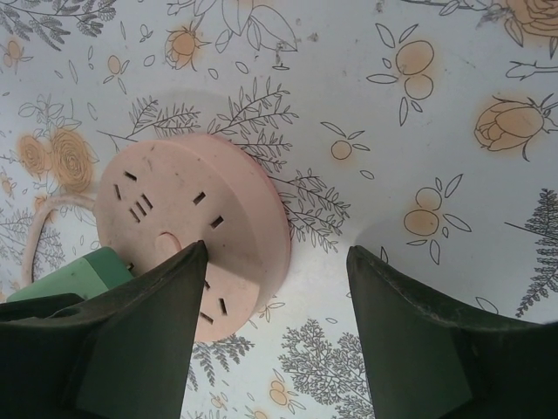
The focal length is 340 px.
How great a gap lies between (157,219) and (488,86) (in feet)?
0.467

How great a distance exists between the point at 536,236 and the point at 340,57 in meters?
0.096

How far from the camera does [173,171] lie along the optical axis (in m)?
0.146

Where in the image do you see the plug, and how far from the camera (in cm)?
(79, 273), 15.1 cm

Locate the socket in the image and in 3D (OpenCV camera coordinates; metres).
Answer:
(187, 219), at (-0.041, 0.005, 0.150)

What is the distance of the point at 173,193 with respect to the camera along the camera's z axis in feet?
0.491

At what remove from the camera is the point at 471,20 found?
0.111 m

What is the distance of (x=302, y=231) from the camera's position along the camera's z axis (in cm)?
16.0

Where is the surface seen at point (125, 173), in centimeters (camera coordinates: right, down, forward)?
(-7.3, -1.6, 16.1)

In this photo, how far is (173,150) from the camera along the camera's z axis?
0.143m

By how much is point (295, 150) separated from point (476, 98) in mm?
71

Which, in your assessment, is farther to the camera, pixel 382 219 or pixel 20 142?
pixel 20 142

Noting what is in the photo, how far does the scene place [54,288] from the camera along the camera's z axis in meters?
0.145

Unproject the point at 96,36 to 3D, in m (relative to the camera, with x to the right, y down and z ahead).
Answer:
(-0.100, -0.093, 0.183)

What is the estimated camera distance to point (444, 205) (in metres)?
0.130

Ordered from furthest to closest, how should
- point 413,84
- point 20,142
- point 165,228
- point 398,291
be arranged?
point 20,142
point 165,228
point 413,84
point 398,291

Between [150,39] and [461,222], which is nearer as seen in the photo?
[461,222]

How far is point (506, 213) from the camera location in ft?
0.399

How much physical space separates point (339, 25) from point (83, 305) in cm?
12.5
